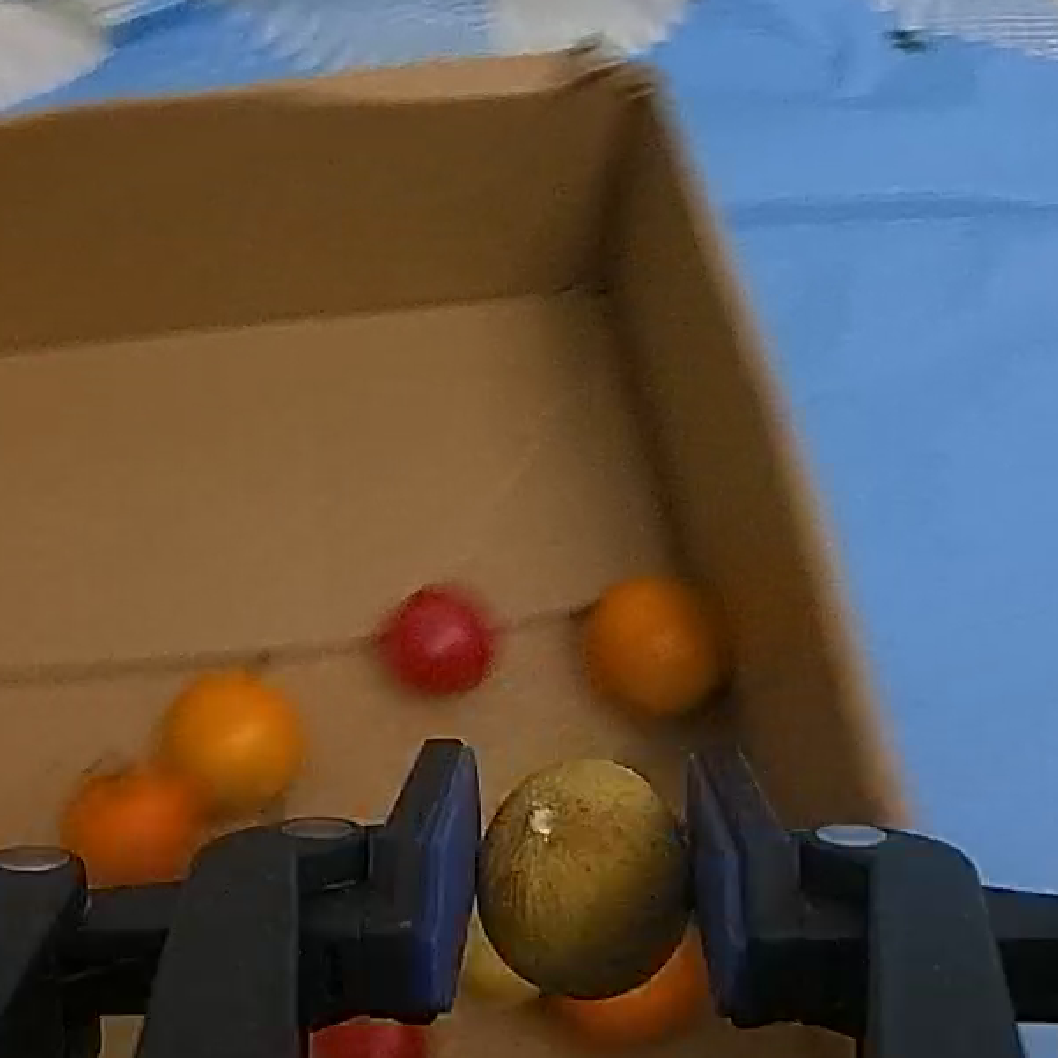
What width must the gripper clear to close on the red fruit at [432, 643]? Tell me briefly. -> The red fruit at [432, 643] measures 3 cm across.
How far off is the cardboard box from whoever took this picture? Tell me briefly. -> Measured from the camera, the cardboard box is 43 cm away.
